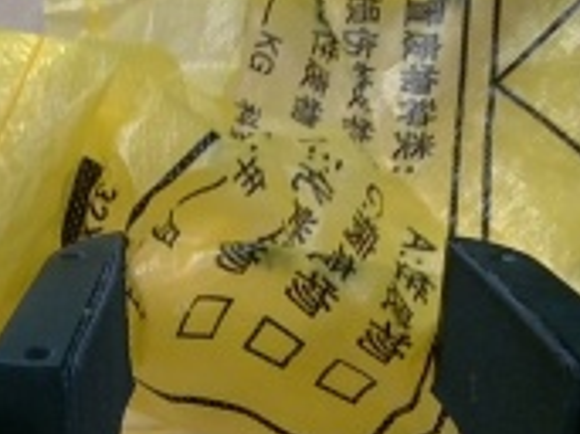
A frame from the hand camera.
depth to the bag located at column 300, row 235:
129 mm
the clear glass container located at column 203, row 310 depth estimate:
No clear glass container in this image
